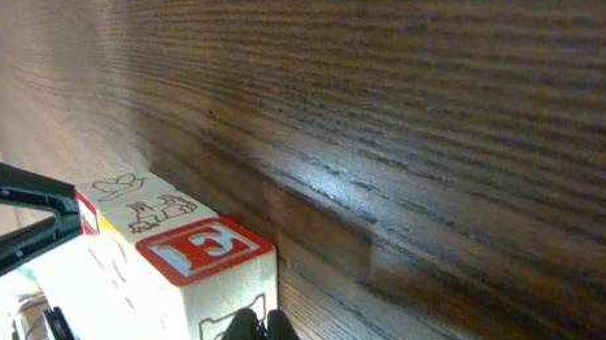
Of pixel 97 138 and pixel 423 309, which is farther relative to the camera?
pixel 97 138

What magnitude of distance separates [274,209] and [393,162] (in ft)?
0.135

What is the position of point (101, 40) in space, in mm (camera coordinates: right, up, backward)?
(-93, 60, -186)

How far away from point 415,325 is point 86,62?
0.674 ft

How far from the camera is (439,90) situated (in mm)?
70

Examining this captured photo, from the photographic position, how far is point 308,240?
10.3 cm

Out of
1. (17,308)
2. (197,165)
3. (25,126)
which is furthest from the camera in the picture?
(17,308)

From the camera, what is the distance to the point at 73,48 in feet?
0.737

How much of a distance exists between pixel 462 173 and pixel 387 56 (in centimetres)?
2.4

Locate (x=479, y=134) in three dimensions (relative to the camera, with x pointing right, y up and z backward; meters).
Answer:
(0.027, 0.005, -0.067)

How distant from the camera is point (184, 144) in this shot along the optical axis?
0.143 metres

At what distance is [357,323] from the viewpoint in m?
0.096

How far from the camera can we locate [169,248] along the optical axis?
110 millimetres

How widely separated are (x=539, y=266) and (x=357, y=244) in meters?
0.035

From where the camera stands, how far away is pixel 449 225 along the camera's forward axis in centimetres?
7.4

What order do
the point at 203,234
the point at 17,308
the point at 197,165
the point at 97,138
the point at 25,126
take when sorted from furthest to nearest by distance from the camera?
the point at 17,308, the point at 25,126, the point at 97,138, the point at 197,165, the point at 203,234

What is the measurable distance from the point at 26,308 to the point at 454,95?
2500mm

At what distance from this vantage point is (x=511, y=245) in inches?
2.63

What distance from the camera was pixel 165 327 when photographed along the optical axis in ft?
0.350

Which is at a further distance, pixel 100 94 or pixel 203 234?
pixel 100 94

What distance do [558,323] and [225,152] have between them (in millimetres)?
89

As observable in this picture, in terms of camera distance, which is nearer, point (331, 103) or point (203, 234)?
point (331, 103)

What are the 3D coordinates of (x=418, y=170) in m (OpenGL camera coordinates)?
(0.020, 0.000, -0.076)
